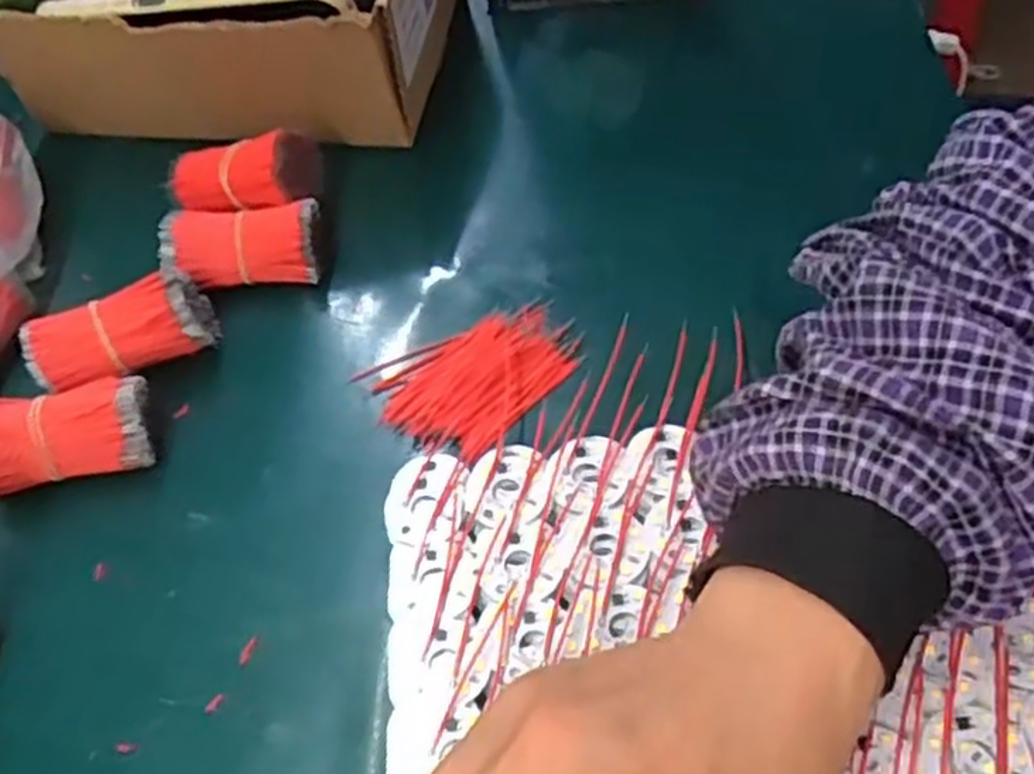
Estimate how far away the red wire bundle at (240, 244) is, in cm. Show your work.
Edge pixels: (158, 250), (316, 245)
Physical size ≈ 7.4 cm
Size in the image = √((316 - 158)² + (250 - 245)²) = 158 px
Focal length ≈ 940 px
Distance = focal length × physical size / size in the image = 940 × 7.4 / 158 = 44.0 cm
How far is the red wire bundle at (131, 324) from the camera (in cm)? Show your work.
Edge pixels: (26, 368), (208, 300)
Physical size ≈ 8.5 cm
Size in the image = √((208 - 26)² + (368 - 300)²) = 194 px
Distance = focal length × physical size / size in the image = 940 × 8.5 / 194 = 41.2 cm
